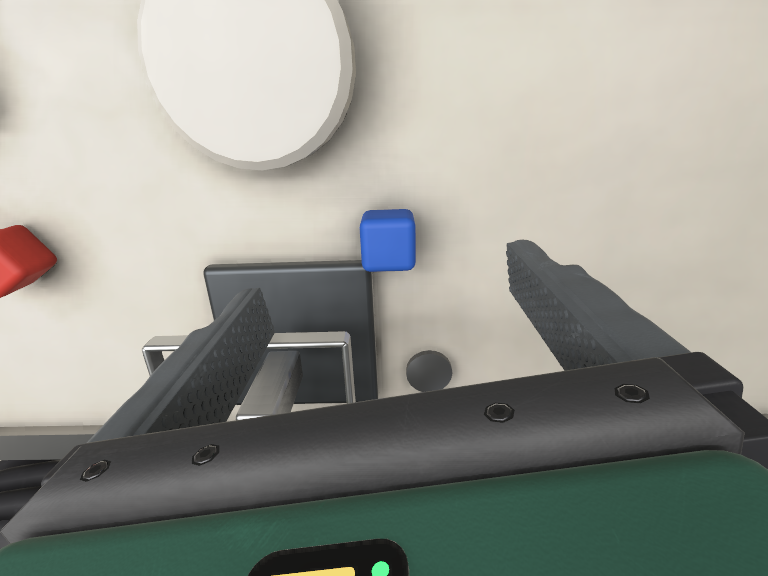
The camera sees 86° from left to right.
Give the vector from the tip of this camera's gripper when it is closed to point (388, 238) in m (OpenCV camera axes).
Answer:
(0.003, -0.034, 0.089)

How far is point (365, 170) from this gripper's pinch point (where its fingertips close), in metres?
0.139

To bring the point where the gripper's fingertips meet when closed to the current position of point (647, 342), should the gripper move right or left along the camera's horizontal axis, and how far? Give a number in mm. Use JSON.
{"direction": "right", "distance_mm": 59}

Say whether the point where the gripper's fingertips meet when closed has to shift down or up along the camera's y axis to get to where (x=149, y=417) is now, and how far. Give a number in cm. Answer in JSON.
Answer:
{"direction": "down", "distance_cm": 3.3}

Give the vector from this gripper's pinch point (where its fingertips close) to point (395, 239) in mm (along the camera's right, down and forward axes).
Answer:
(7, -33, 89)

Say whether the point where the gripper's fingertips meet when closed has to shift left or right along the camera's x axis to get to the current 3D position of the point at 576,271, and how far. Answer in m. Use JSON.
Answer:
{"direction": "right", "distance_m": 0.063}

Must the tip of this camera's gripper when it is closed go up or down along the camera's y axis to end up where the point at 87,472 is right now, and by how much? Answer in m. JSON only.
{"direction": "down", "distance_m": 0.032}

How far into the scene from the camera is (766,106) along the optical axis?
0.897ft

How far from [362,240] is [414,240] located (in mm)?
35

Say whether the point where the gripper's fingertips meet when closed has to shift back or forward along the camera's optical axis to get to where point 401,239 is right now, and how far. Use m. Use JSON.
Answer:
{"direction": "forward", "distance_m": 0.089}

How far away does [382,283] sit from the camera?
1.077ft

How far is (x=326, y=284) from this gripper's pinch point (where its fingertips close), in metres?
0.135

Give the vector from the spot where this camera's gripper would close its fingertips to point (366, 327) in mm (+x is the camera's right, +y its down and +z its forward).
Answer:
(-14, 31, 142)

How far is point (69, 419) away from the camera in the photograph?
0.389 m

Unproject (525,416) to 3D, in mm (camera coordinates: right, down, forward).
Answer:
(22, 20, 64)

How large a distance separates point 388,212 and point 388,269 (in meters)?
0.041

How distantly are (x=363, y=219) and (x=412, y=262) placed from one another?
0.146 ft

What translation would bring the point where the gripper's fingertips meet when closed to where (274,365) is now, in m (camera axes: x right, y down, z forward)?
(-0.076, 0.053, 0.096)

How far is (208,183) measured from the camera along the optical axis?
300 mm

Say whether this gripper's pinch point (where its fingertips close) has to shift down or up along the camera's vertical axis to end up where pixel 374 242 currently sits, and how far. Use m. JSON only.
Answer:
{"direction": "up", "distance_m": 0.031}
